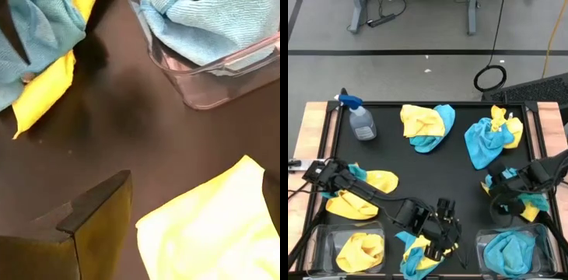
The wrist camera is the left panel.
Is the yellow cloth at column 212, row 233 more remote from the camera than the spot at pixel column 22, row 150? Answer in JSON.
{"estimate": false}
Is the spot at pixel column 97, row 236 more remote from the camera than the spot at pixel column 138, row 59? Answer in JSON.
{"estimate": false}
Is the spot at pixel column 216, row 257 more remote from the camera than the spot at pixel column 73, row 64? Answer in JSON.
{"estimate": false}
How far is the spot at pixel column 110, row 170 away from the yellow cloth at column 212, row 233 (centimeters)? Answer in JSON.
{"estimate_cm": 13.1}
